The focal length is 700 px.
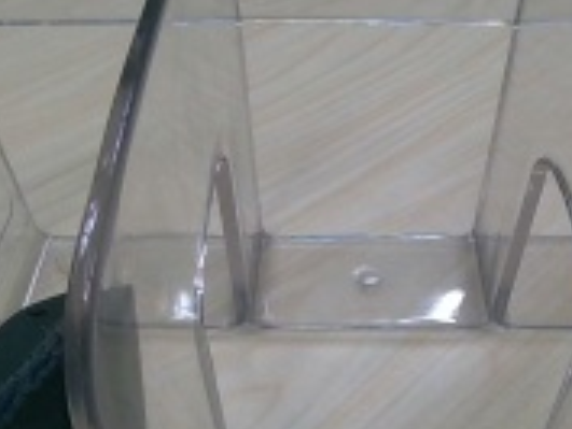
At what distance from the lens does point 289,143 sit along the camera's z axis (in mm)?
301

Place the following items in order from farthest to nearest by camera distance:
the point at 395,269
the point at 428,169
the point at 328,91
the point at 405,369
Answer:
the point at 328,91 → the point at 428,169 → the point at 395,269 → the point at 405,369

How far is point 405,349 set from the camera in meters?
0.221

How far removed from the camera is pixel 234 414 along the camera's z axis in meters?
0.209

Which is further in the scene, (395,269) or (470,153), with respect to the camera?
(470,153)

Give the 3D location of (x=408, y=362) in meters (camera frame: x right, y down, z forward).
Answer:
(0.039, 0.047, 0.217)

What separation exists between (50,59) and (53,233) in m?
0.124

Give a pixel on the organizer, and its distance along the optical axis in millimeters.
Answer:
[382, 288], 240 millimeters

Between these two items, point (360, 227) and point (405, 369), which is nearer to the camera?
point (405, 369)

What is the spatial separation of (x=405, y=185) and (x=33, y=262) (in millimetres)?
141

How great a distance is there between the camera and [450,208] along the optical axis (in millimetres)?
267

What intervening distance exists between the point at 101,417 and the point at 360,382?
145mm

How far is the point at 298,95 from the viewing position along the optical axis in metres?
0.326

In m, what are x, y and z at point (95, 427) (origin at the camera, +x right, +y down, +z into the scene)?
(-0.021, 0.024, 0.078)

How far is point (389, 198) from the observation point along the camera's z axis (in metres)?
0.273

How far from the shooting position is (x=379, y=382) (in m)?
0.213

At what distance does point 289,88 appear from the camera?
1.080ft

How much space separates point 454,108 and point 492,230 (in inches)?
3.45
